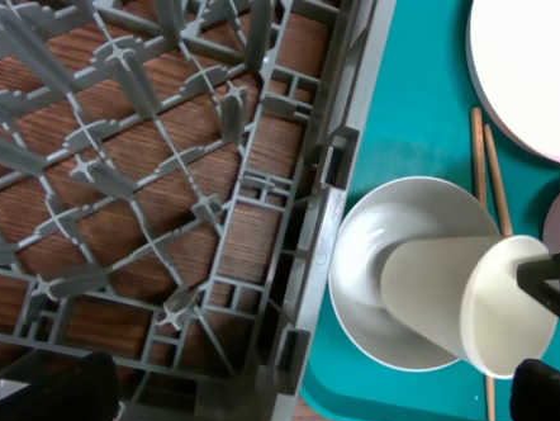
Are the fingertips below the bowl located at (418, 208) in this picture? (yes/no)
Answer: Yes
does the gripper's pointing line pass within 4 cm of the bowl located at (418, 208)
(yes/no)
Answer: No
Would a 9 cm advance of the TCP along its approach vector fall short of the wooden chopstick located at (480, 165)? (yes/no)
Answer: Yes
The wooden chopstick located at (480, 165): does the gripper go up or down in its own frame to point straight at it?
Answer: Down
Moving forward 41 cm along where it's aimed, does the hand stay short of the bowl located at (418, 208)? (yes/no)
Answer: No
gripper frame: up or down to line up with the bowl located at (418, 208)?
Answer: Down
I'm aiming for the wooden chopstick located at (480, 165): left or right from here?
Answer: Right
